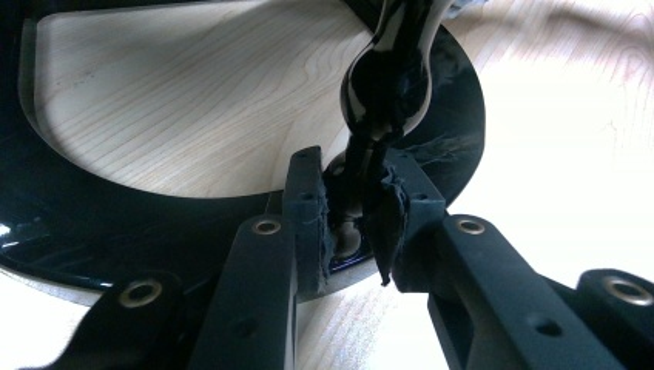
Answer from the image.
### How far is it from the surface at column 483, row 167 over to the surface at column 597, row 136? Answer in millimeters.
about 85 mm

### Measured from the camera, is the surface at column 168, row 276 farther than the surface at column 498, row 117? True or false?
false

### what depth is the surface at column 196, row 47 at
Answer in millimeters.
about 195 mm

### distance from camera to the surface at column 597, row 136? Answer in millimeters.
about 192 mm

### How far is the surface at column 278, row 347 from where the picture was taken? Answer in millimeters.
about 48 mm

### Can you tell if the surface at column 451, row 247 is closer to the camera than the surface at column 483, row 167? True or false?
true

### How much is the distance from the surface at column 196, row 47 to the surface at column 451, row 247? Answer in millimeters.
about 187 mm

